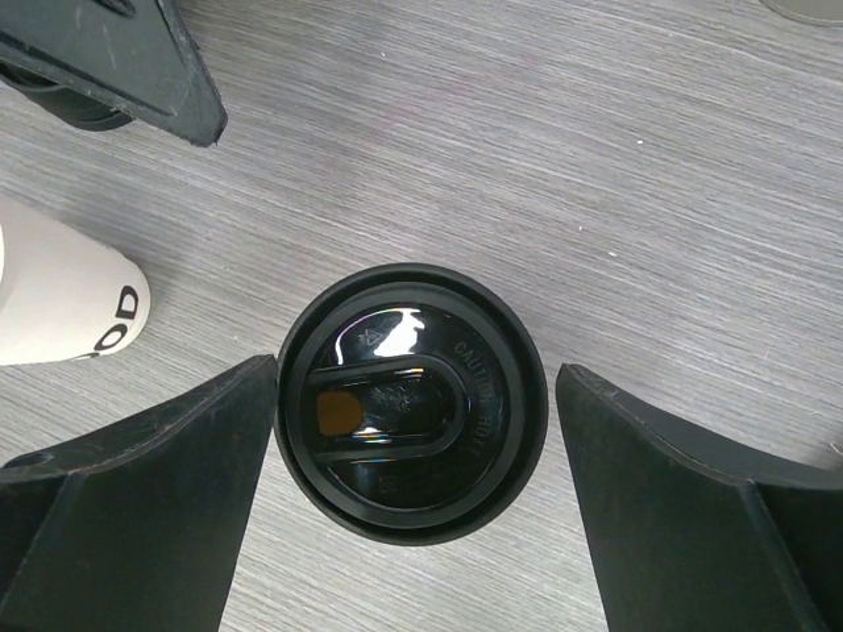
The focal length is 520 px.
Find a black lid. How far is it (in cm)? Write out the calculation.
Location: (411, 428)
Opposite edges: (412, 265), (412, 543)
Size in pixels = 543 - 265 = 278 px
Real size ~ 8.3 cm
Depth = focal length * real size / size in pixels = 520 * 8.3 / 278 = 15.5 cm
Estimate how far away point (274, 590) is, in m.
0.271
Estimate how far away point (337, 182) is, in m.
0.295
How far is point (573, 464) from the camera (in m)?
0.134
